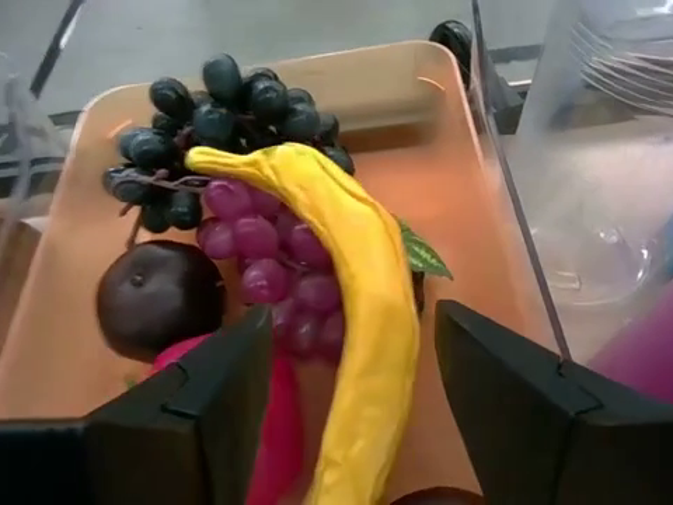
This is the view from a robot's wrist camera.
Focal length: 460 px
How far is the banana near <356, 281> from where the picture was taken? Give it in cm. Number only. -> 14.7
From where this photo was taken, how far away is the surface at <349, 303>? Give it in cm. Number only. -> 14.8
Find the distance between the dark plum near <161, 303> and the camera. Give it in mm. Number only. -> 182
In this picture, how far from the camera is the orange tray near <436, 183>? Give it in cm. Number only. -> 24.9
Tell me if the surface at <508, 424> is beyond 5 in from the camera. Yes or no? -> no
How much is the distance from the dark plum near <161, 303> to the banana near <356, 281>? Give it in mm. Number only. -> 85
